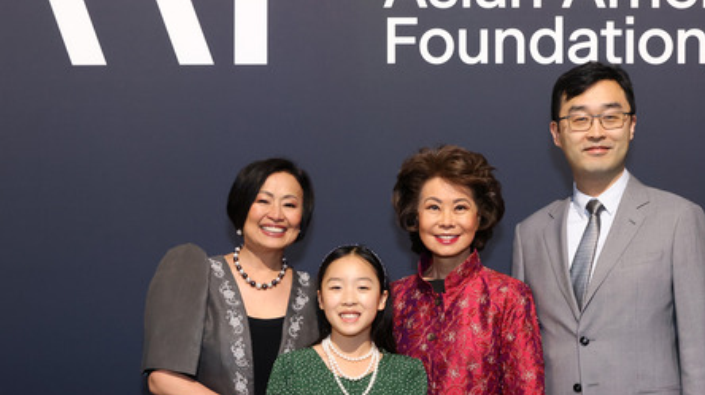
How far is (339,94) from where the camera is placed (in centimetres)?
352

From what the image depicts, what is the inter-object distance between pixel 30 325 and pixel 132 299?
38 centimetres

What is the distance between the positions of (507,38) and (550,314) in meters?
1.22

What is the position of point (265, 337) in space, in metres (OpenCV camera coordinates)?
(-0.24, 0.40, 2.75)

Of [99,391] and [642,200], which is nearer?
[642,200]

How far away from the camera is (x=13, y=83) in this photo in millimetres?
3607

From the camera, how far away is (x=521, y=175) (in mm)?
3460

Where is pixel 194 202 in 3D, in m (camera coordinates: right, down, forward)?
(-0.57, 0.02, 3.54)

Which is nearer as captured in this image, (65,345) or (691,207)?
(691,207)

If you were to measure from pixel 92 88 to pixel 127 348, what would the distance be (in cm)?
96

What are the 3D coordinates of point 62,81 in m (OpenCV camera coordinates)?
(-1.05, -0.42, 3.60)

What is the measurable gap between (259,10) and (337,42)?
0.30 meters

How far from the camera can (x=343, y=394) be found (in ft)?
8.06

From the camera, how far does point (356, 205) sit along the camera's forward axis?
3497 millimetres

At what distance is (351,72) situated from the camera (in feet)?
11.5

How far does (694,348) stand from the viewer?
248 centimetres

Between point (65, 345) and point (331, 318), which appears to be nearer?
point (331, 318)

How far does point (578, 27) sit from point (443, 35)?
489 millimetres

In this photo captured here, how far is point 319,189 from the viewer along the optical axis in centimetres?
351

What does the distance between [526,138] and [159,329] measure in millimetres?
1491

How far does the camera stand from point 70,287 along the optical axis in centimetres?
357
